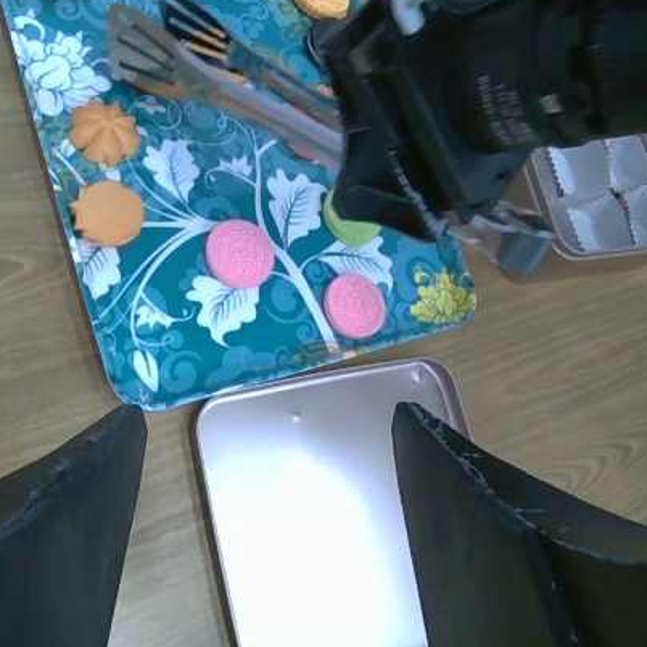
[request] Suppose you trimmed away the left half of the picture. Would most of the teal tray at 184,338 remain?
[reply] no
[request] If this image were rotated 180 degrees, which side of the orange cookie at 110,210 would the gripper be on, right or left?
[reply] left
